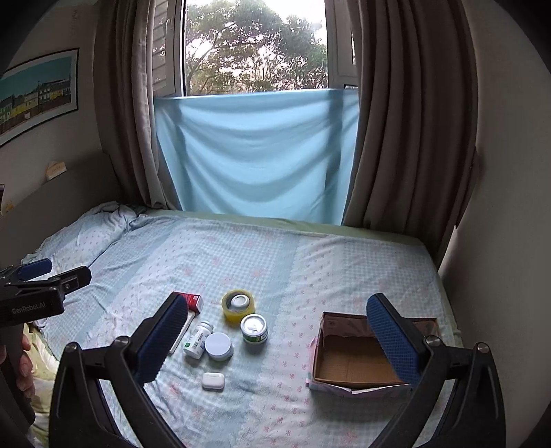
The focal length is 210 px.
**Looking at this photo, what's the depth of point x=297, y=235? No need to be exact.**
About 35 in.

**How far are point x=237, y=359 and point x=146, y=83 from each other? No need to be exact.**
About 51 in.

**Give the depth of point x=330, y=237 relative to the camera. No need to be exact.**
About 34 in.

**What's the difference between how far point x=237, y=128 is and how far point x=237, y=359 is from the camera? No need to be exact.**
About 22 in.

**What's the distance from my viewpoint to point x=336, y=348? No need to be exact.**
About 19 in.

